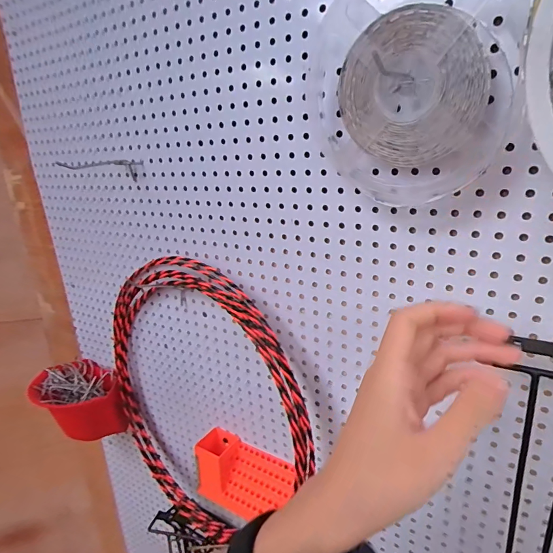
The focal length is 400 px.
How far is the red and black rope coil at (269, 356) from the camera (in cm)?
53.1
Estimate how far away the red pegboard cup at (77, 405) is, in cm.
64.3
